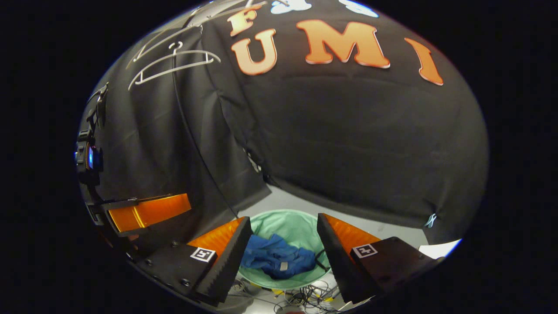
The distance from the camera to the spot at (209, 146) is 87.5 cm.
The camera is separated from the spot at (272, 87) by 64.8 cm.
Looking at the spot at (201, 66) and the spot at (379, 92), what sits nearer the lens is the spot at (379, 92).
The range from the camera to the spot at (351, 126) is 55.6 cm.
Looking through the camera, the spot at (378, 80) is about 33.2 cm away.
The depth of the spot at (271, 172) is 128.3 cm.
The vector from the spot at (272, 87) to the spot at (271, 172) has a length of 85.3 cm.
